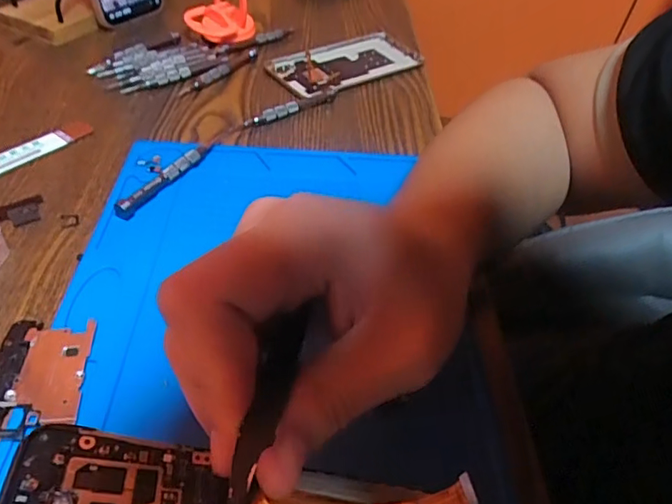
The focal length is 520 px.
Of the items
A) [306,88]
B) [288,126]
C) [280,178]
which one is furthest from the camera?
[306,88]

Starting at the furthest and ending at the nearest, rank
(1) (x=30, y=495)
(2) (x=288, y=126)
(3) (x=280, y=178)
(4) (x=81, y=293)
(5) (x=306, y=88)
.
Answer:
(5) (x=306, y=88) → (2) (x=288, y=126) → (3) (x=280, y=178) → (4) (x=81, y=293) → (1) (x=30, y=495)

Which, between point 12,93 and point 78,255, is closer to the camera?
point 78,255

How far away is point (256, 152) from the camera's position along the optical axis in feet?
1.312

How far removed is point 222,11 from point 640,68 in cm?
39.6

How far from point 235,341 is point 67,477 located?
47 mm

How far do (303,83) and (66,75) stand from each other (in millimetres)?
210

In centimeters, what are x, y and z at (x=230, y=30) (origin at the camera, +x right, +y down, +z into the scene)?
(-10.7, -22.3, 51.9)

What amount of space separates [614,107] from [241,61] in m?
0.329

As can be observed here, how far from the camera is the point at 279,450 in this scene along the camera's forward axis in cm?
13.3

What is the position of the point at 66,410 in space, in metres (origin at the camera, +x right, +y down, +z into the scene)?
(-0.126, 0.074, 0.240)

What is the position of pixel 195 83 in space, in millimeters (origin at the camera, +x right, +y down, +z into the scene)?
(-125, -150, 458)

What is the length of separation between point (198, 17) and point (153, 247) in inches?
12.55

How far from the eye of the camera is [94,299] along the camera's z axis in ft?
0.940

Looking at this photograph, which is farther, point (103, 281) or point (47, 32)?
point (47, 32)

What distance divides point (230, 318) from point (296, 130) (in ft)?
1.052

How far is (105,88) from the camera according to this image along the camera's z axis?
44.5 centimetres

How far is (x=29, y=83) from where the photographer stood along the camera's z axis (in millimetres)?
447

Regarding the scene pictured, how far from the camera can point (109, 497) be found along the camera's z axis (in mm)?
118

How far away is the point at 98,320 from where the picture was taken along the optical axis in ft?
0.910

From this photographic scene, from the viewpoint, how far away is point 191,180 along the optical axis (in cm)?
36.6

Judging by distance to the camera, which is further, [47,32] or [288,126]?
[47,32]

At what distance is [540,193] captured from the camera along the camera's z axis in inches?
12.06
